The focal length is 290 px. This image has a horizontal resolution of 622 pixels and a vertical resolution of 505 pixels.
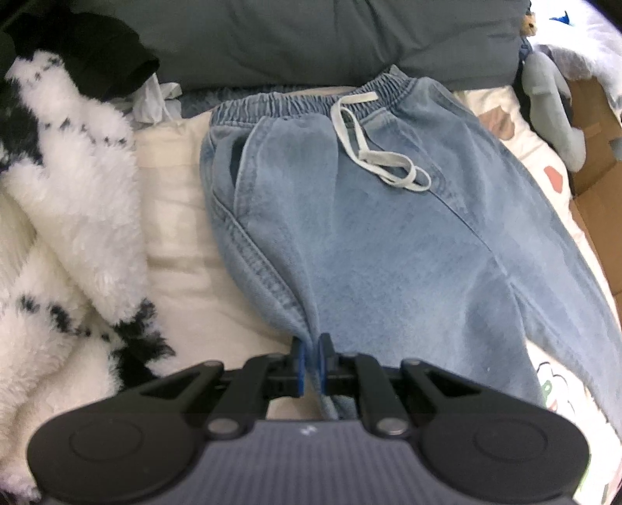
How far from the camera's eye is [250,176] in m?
0.183

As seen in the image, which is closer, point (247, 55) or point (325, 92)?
point (247, 55)

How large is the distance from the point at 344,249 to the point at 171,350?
0.150 meters

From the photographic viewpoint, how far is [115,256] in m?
0.128

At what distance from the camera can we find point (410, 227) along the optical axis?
253 mm

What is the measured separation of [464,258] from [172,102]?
37.4cm

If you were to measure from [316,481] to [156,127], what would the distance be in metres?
0.314

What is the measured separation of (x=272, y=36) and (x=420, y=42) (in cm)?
22.0

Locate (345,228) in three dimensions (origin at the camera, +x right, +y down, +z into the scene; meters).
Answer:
(0.034, -0.038, 0.239)

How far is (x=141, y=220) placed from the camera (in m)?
0.202

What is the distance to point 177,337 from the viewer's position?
18.5 centimetres

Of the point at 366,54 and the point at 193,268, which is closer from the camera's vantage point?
the point at 193,268

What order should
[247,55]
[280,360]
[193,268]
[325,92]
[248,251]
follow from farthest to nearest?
[325,92], [247,55], [193,268], [248,251], [280,360]

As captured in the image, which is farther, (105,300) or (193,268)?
(193,268)

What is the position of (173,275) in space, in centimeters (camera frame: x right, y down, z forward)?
(-9.9, 0.1, 20.1)

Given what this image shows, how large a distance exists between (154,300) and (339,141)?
0.227m

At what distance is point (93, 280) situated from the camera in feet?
0.367

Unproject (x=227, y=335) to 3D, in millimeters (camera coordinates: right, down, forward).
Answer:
(-55, 44, 195)

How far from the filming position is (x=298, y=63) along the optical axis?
29.4 cm

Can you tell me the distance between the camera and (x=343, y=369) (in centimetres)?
10.0

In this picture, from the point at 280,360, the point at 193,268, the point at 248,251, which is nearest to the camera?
the point at 280,360

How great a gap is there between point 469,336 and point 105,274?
0.277 metres

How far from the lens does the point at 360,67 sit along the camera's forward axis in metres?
0.319
